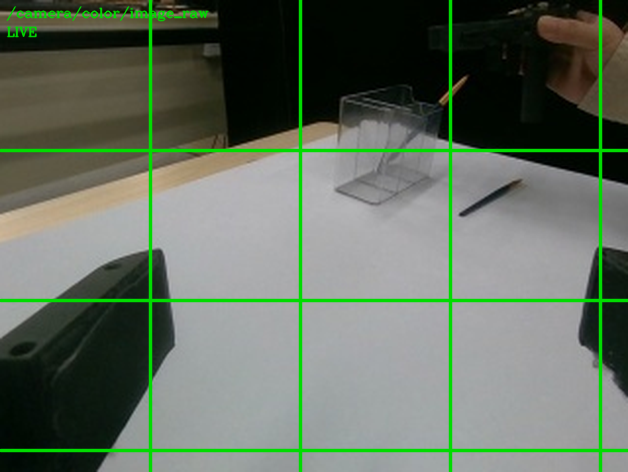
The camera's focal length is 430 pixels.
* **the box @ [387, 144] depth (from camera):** 41.5 centimetres
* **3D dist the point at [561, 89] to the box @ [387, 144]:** 19.0 centimetres
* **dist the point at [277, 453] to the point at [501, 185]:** 43.2 centimetres
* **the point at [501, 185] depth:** 51.5 centimetres
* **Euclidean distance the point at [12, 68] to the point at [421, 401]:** 150.3 centimetres
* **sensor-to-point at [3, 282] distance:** 30.2 centimetres
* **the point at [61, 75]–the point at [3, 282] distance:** 133.4 centimetres
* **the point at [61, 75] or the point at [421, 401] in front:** the point at [421, 401]
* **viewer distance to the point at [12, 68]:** 126.0 centimetres
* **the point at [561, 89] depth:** 41.9 centimetres
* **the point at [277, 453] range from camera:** 20.3 centimetres
